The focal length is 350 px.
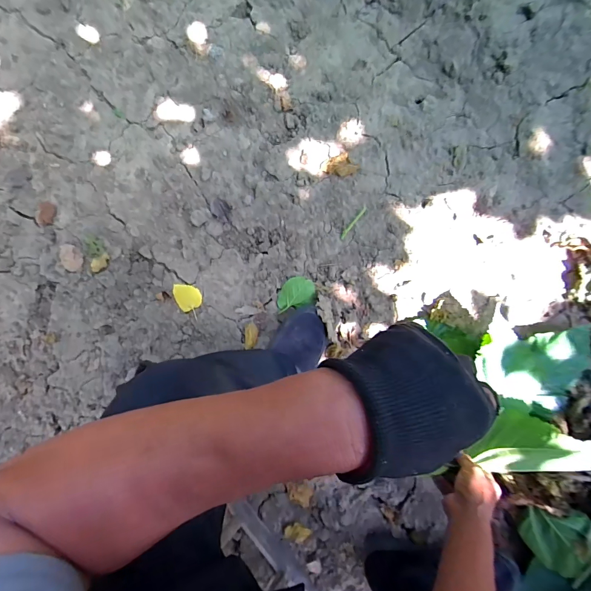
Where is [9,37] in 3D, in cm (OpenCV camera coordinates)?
(-67.9, -61.3, 83.9)

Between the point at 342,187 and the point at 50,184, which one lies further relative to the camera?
the point at 50,184

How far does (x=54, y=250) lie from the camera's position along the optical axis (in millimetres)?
768

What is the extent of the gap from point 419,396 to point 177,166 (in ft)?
2.460

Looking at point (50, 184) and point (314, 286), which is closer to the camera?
point (314, 286)

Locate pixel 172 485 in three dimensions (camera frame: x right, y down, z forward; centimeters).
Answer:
(-6.8, 10.5, 19.4)

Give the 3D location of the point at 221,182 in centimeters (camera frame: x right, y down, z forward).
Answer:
(-16.0, -24.6, 76.7)

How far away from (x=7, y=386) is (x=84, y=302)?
25.7 centimetres

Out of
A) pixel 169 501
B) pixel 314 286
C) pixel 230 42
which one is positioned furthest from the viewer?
pixel 230 42

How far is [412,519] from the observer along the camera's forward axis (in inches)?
26.60

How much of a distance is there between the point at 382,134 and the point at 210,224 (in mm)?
413

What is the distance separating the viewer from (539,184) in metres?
0.776

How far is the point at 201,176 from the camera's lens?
0.770 m

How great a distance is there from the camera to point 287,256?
2.365 ft

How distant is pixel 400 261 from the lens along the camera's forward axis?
0.693 m

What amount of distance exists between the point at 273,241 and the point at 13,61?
2.519ft

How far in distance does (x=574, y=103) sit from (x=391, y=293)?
595mm

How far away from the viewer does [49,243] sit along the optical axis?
0.765 m

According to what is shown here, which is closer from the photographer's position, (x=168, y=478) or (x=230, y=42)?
(x=168, y=478)

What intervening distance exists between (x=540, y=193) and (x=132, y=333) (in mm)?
932

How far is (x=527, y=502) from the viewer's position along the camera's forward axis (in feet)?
2.067

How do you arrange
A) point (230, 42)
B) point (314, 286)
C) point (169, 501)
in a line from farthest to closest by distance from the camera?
point (230, 42) > point (314, 286) > point (169, 501)

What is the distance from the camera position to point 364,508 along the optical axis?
2.244 feet
